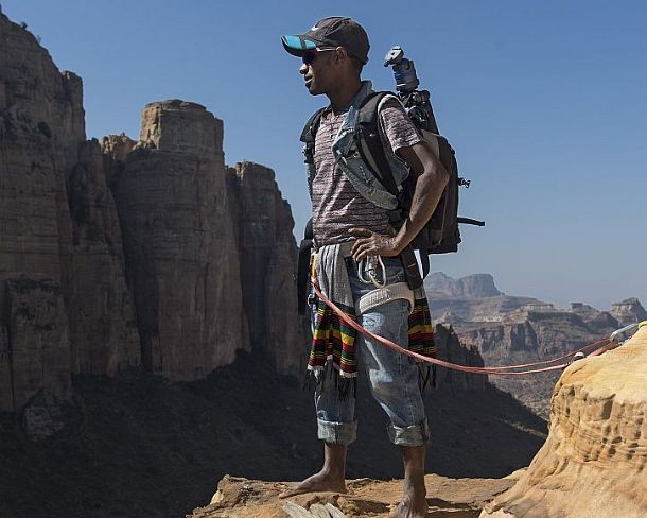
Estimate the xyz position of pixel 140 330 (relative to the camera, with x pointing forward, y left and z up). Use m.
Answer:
(37.72, 7.80, -3.05)

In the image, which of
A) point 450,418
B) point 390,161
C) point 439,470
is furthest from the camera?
point 450,418

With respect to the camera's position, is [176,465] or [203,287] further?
[203,287]

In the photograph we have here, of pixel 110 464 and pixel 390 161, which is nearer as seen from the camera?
pixel 390 161

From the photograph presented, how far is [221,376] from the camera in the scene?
4091 centimetres

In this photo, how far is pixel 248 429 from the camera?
125ft

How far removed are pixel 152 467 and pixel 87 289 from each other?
7.57 m

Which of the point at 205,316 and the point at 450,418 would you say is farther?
the point at 450,418

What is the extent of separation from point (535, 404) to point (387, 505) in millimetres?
67266

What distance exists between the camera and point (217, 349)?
40.8m

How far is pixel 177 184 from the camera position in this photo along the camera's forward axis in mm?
37500

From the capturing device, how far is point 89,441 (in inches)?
1242

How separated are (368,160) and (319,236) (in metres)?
0.62

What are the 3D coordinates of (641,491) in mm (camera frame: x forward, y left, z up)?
(3287, -1180, -865)

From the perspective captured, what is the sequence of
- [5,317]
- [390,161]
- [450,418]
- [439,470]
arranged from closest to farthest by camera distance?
[390,161]
[5,317]
[439,470]
[450,418]

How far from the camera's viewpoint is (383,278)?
16.5ft

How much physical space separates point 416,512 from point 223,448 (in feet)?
102

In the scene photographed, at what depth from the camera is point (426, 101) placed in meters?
5.16

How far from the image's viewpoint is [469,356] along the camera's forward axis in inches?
2116

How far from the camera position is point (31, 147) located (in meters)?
31.2

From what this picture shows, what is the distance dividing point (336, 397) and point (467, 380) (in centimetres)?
4901

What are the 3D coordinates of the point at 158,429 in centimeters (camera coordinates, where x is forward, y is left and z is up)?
(3441, 641, -662)

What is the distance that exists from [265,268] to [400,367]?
130ft
